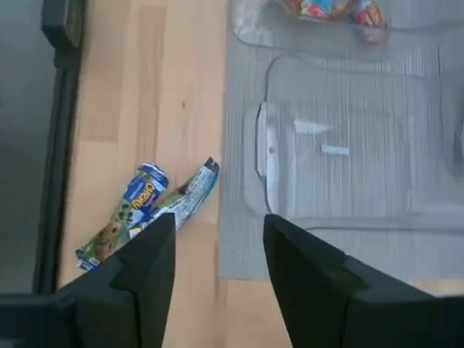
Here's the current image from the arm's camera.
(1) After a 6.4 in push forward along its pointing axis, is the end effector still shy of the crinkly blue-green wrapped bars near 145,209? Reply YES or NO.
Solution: YES
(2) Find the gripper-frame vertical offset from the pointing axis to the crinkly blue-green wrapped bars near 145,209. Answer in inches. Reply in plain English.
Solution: Move the gripper 4.3 in down.
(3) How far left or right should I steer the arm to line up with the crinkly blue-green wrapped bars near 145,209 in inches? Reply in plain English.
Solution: From here, 2.6 in to the left.
